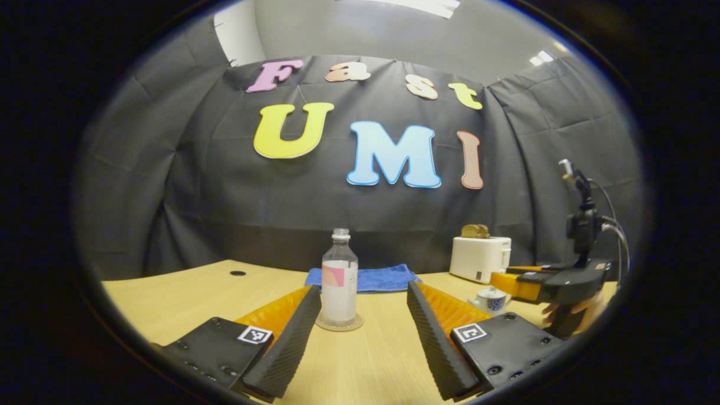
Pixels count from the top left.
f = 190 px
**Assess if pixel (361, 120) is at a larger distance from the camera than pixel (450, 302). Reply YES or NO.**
YES

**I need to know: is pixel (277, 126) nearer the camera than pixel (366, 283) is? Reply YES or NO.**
NO

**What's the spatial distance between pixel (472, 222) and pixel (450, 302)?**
My estimate is 0.775 meters.

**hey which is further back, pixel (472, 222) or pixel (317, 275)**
My answer is pixel (472, 222).

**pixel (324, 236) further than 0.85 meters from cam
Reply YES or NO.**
NO

